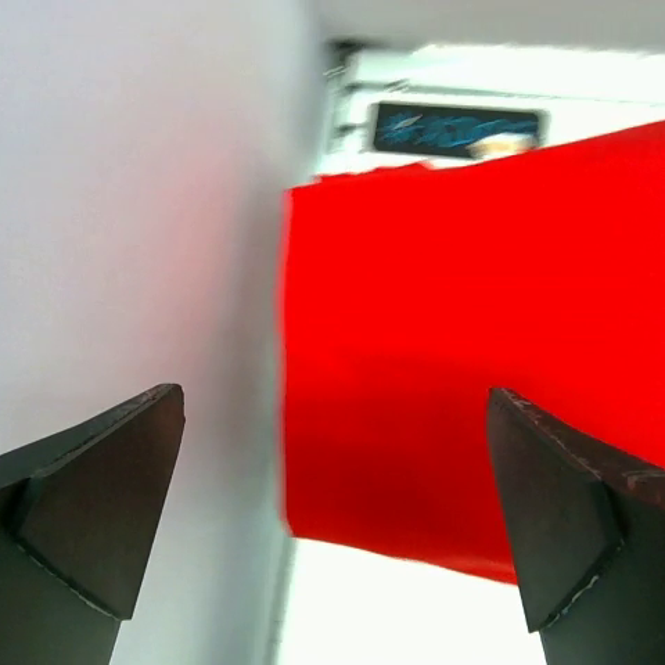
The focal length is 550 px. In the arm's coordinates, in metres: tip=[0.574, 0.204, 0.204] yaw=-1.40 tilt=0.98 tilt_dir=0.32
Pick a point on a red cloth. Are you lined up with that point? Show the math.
Red cloth: pixel (528, 348)
Where the gripper would land if lowered straight down: (402, 390)
Error right in the image ~ 0.065 m
Error up in the image ~ 0.022 m
Image right, in the arm's axes = (cos(yaw), sin(yaw)) = (cos(-1.40), sin(-1.40)) = (0.170, -0.985)
Image up, in the arm's axes = (-sin(yaw), cos(yaw)) = (0.985, 0.170)
Move = error right * image right + error up * image up = 0.065 * (0.170, -0.985) + 0.022 * (0.985, 0.170) = (0.033, -0.060) m
Target = tip + move = (0.574, 0.204) + (0.033, -0.060) = (0.607, 0.144) m
Length of the move = sqrt(0.033**2 + (-0.060)**2) = 0.068 m
Lined up (within 0.02 m)? 0.068 >= 0.02, so no
